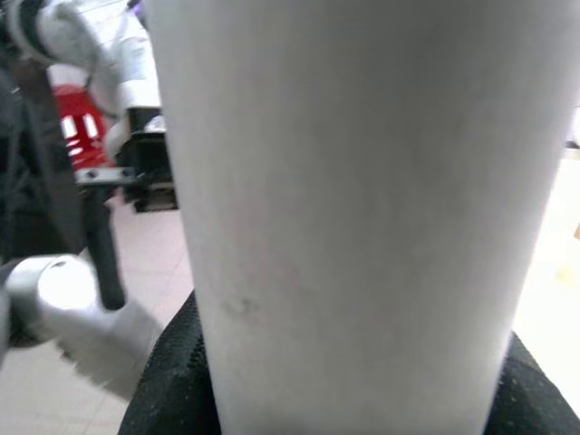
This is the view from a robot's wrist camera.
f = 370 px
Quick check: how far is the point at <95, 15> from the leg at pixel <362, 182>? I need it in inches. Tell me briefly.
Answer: Close to 11.8 in.
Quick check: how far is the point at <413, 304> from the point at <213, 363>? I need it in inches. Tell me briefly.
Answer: Close to 1.4 in.
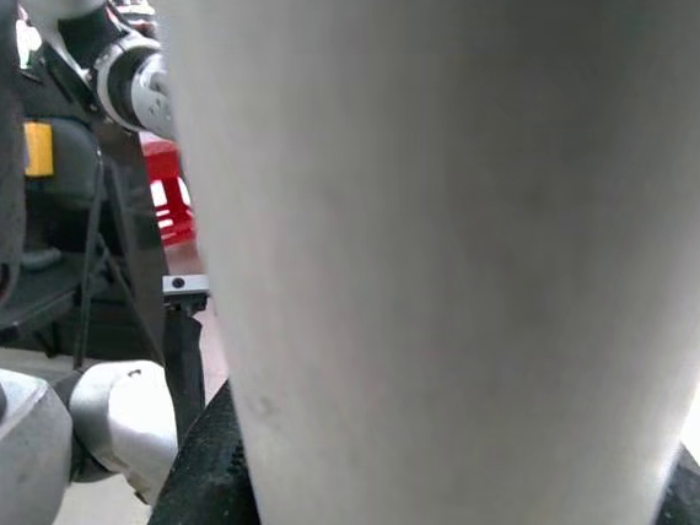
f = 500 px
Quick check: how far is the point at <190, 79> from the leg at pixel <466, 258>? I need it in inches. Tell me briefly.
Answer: Close to 1.2 in.
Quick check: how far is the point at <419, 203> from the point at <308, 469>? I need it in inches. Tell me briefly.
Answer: Close to 1.4 in.
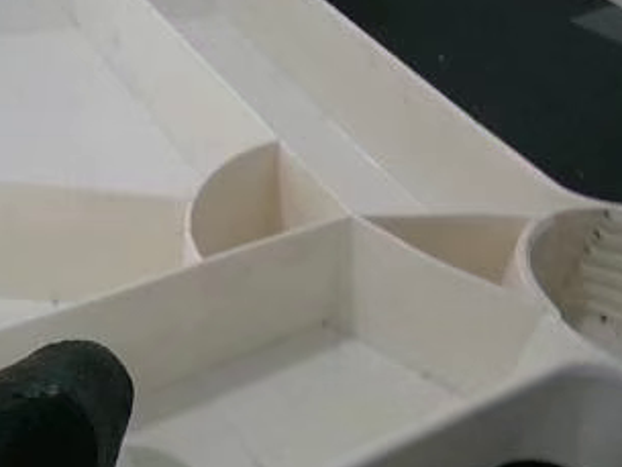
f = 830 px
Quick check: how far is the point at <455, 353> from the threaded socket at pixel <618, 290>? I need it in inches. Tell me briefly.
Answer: Close to 1.9 in.
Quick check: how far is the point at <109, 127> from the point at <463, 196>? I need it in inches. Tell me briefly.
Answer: Close to 4.9 in.
